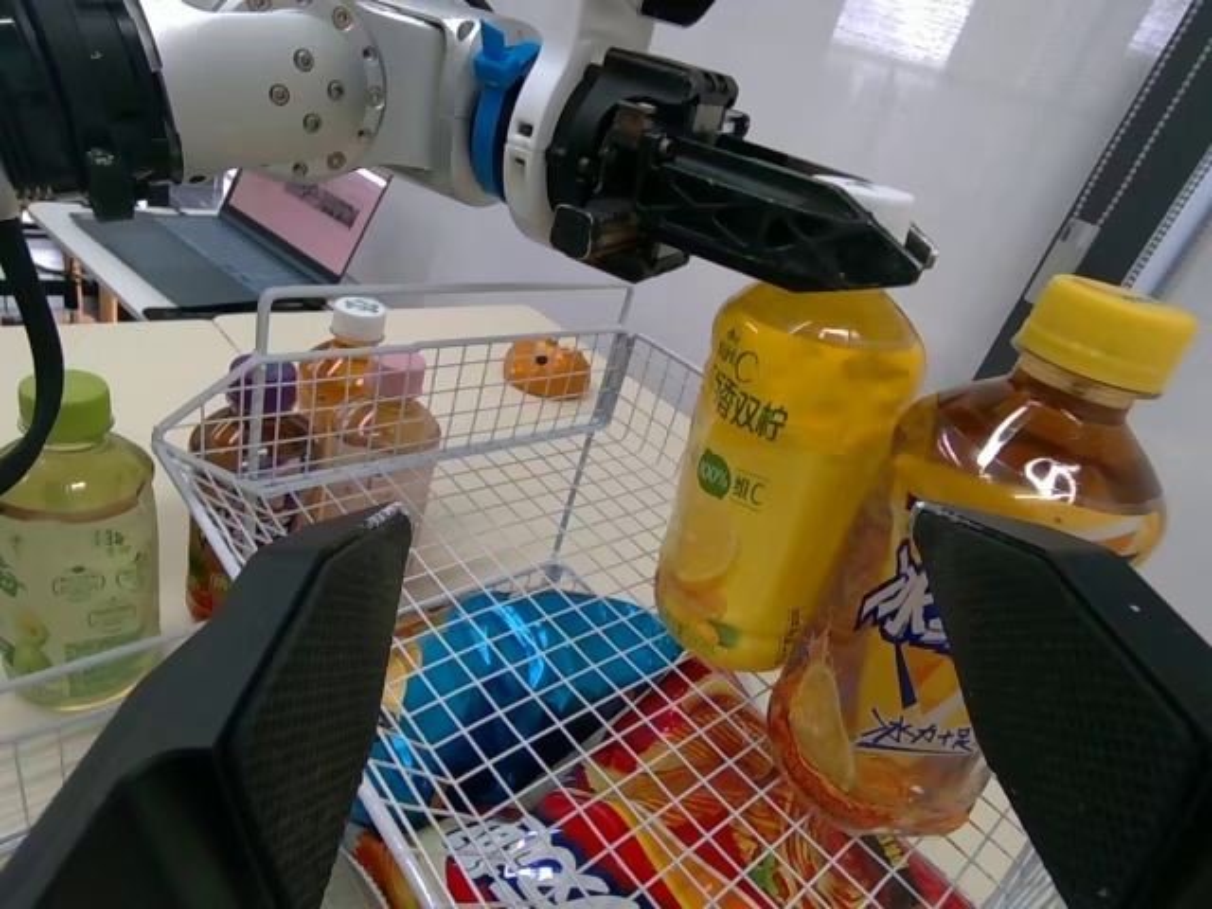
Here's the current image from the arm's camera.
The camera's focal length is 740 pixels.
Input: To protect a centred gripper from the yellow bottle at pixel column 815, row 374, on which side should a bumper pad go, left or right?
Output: right
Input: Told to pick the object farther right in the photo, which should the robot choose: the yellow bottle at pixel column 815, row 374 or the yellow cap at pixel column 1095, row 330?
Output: the yellow cap
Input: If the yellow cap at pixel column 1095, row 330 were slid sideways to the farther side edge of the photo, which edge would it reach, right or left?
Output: left
